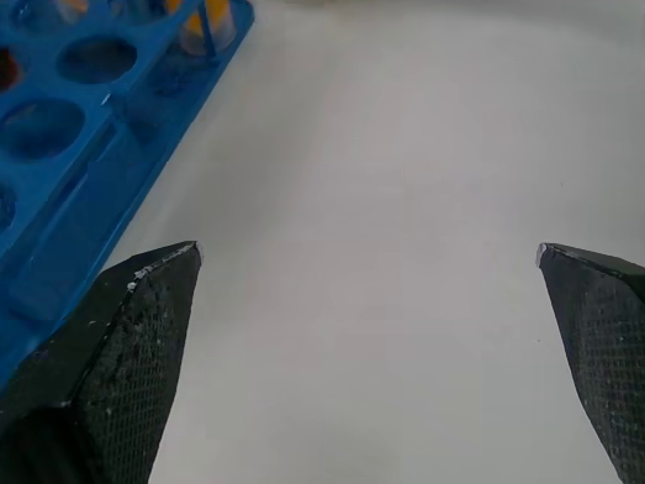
What's the 3D distance pixel (622,269) to pixel (249,140) in inches?
=> 6.7 inches
What is the depth value of pixel (255,198) in inches?
=> 7.9 inches
Could you estimate how far pixel (51,279) is from the camera in inches?
=> 6.2 inches
